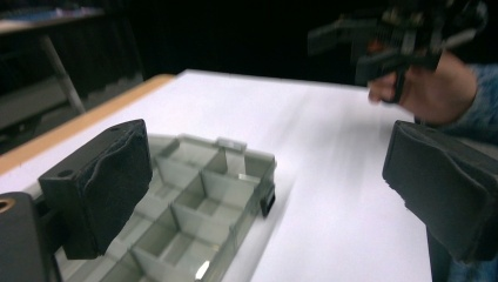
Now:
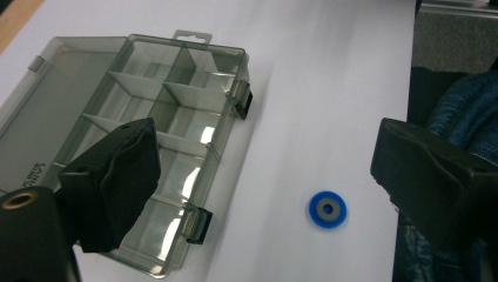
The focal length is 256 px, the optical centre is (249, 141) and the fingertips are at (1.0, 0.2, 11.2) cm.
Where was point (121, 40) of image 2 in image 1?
[170, 140]
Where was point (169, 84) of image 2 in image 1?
[205, 173]
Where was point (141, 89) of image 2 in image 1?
[176, 177]
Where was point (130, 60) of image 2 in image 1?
[173, 156]
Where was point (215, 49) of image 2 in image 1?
[249, 153]
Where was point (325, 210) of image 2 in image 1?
out of view
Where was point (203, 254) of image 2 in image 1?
out of view
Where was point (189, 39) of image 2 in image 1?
[227, 144]
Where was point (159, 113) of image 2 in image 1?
[184, 202]
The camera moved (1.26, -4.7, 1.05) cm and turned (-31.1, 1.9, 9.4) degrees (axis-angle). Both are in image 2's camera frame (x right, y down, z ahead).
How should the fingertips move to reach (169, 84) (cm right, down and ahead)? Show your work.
Same point in image 1: (205, 173)
Lens distortion: small
With the camera's turn undone = (205, 173) rotated by (31.1, -1.9, -9.4) degrees = (186, 36)
Shift in y = 36 - 84 = -48 px
Pixels from centre = 36 - 141 = -105 px
Depth = (focal length * move down - pixels from centre * move ahead) / shift = (256 * (-4.7) - (-105) * 1.05) / (-48) = (-1203.2 - (-110.25)) / (-48) = -1092.95 / (-48) = 22.8 cm
Right of the camera = (x - centre x) * depth / focal length = (169 - 249) * 22.8 / 256 = -7.1 cm
Down from the camera = (y - centre y) * depth / focal length = (84 - 141) * 22.8 / 256 = -5.1 cm
From the fingertips = (right, down, depth) - fingertips = (-7.1, -5.1, 22.8) - (1.0, 0.2, 11.2) = (-8.1, -5.3, 11.6) cm
Would closing now pinch that exact spot? no
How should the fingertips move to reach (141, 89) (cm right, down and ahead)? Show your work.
Same point in image 1: (176, 177)
Lens distortion: small
With the camera's turn undone = (176, 177) rotated by (31.1, -1.9, -9.4) degrees = (157, 46)
Shift in y = 46 - 89 = -43 px
Pixels from centre = 46 - 141 = -95 px
Depth = (focal length * move down - pixels from centre * move ahead) / shift = (256 * (-4.7) - (-95) * 1.05) / (-43) = (-1203.2 - (-99.75)) / (-43) = -1103.45 / (-43) = 25.7 cm
Right of the camera = (x - centre x) * depth / focal length = (141 - 249) * 25.7 / 256 = -10.8 cm
Down from the camera = (y - centre y) * depth / focal length = (89 - 141) * 25.7 / 256 = -5.2 cm
From the fingertips = (right, down, depth) - fingertips = (-10.8, -5.2, 25.7) - (1.0, 0.2, 11.2) = (-11.8, -5.4, 14.5) cm
Would closing now pinch that exact spot? no
